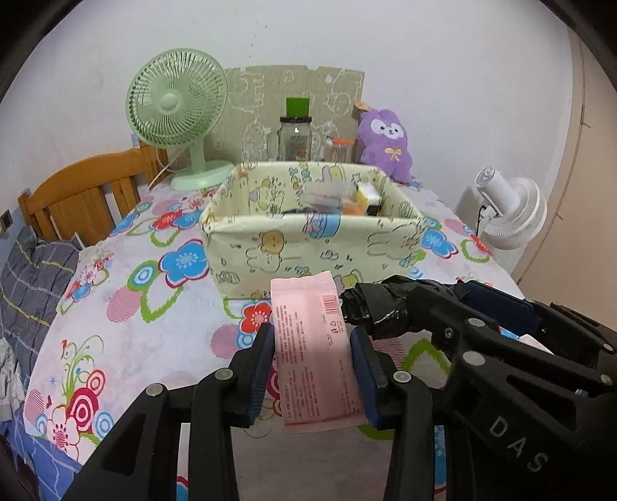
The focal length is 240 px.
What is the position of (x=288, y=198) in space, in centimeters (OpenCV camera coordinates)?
(-3.1, -9.8, 31.6)

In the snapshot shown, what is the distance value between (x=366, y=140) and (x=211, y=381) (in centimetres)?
60.2

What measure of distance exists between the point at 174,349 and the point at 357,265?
7.56 inches

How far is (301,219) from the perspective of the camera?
0.18 m

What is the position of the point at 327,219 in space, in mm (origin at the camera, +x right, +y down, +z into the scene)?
(13, -39, 180)

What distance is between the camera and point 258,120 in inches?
21.30

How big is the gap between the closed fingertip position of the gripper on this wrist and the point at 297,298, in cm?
2.0

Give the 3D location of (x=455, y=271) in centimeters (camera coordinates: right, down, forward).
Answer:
(20.7, 0.2, 29.5)

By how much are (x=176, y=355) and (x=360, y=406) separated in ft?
0.58

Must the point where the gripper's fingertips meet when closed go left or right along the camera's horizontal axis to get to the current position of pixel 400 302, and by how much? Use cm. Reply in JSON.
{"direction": "right", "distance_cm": 5.0}

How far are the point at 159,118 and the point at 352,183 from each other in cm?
38.1

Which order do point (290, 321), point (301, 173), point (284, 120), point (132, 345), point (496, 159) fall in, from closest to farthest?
point (290, 321), point (132, 345), point (301, 173), point (284, 120), point (496, 159)

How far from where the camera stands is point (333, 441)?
144 mm

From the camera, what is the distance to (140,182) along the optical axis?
57.9cm

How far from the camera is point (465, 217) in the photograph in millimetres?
804

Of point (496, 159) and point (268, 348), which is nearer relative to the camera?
point (268, 348)

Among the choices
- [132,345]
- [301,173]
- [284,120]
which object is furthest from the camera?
[284,120]

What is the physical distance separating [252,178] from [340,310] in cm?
24.0

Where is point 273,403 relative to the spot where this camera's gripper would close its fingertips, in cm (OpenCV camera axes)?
(-2.9, 7.2, 3.5)

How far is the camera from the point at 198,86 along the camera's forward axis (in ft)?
0.97

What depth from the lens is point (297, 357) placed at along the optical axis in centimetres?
11.2

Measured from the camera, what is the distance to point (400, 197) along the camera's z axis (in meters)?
0.23

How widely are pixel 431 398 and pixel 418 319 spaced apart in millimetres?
54

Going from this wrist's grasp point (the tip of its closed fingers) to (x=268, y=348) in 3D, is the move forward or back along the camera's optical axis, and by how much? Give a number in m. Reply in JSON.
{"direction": "back", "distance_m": 0.025}

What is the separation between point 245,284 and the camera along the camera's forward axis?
0.715 ft

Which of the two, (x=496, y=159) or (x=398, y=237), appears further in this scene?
(x=496, y=159)

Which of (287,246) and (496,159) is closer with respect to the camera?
(287,246)
